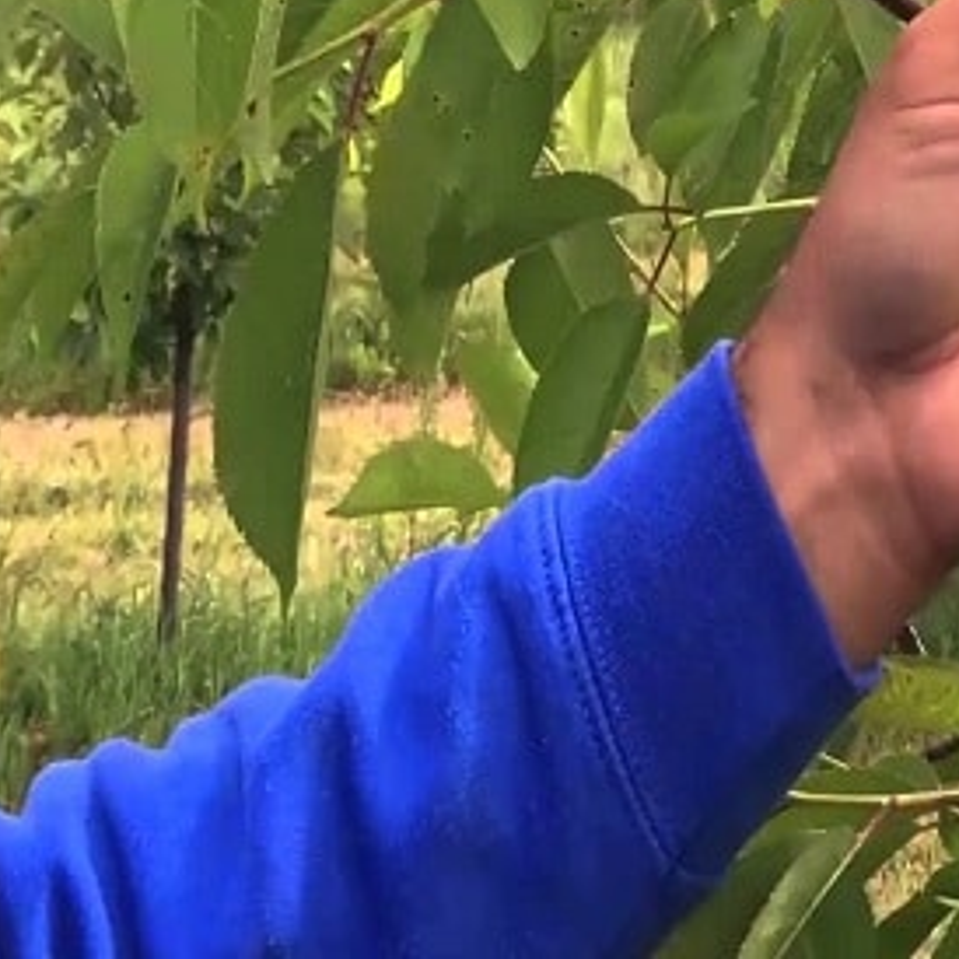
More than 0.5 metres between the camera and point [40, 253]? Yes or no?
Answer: yes
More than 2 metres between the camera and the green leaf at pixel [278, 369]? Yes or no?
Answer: no
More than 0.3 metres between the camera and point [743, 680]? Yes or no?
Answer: yes
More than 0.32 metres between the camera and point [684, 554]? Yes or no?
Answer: yes
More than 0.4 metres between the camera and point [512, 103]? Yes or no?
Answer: yes
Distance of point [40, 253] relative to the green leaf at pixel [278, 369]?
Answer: 8 centimetres or so.
